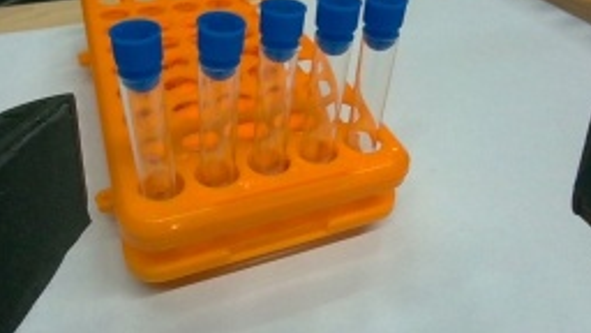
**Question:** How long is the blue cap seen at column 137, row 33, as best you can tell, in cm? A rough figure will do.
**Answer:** 2

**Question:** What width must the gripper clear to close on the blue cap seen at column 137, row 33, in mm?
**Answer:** 14

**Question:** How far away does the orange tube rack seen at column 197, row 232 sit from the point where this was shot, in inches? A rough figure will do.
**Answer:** 7

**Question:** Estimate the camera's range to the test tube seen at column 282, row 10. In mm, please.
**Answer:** 174

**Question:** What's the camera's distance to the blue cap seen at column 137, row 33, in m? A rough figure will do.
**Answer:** 0.16

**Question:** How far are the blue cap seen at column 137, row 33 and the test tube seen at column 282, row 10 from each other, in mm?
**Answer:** 50

